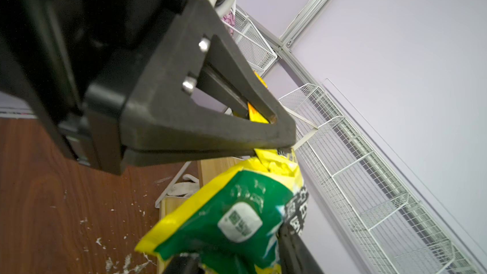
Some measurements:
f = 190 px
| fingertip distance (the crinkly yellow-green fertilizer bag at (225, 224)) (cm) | 2.5 |
